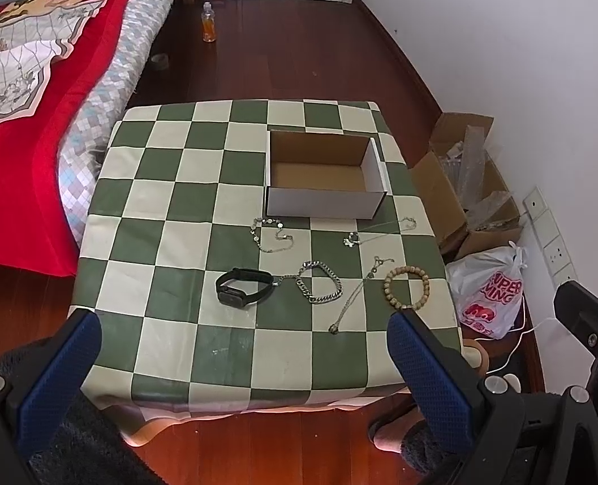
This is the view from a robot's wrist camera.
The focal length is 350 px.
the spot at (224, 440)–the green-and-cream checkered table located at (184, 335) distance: 46.0cm
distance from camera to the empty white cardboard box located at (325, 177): 59.0cm
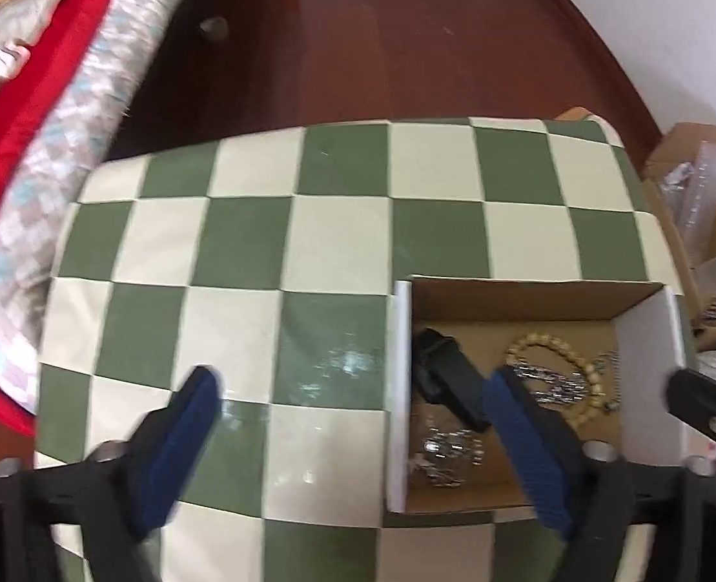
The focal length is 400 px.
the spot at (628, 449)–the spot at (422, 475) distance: 15.3cm
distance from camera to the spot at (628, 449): 22.0cm
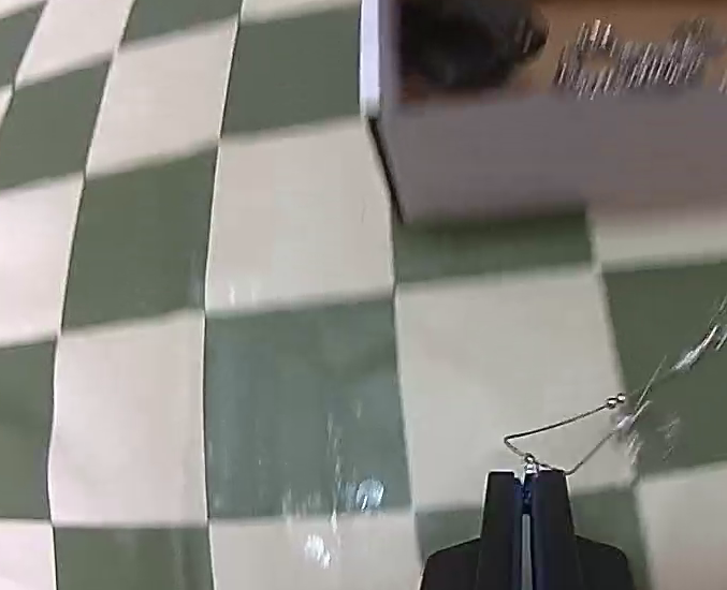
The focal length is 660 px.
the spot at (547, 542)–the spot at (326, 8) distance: 28.5cm
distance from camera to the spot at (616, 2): 27.6cm
